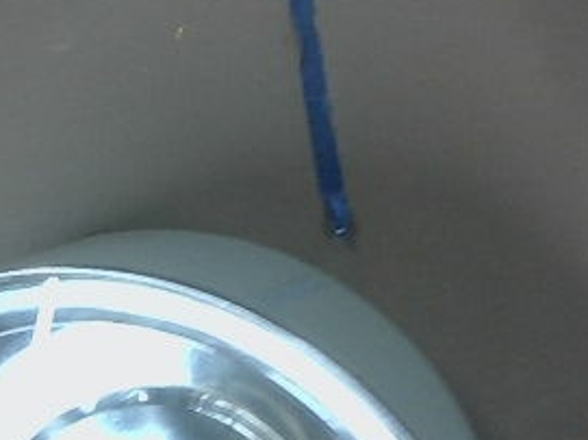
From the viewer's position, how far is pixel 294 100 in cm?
40.4

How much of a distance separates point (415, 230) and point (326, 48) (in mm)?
80

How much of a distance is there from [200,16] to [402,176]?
104 mm

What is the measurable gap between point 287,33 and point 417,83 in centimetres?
5.6

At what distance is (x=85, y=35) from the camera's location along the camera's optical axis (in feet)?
1.361

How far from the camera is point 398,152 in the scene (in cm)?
39.9

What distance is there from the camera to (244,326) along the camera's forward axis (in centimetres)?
27.9

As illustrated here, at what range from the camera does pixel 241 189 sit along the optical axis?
40.7 centimetres

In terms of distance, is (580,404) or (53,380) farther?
(580,404)

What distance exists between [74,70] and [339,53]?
110mm

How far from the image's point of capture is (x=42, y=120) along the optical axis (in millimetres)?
418

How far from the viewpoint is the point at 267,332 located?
27.9 cm

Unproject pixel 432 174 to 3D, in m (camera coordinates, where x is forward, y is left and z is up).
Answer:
(0.398, -0.054, 0.018)

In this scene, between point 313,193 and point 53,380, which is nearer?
point 53,380

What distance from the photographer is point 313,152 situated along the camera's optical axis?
40.4 cm

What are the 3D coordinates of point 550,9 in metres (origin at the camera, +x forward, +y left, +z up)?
(0.391, -0.098, 0.081)

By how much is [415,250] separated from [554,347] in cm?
6.4

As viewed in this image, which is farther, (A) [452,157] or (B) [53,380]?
(A) [452,157]

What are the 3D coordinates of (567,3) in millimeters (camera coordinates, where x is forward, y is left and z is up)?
(390, -104, 83)

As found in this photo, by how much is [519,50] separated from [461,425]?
0.473ft

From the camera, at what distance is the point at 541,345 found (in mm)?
394
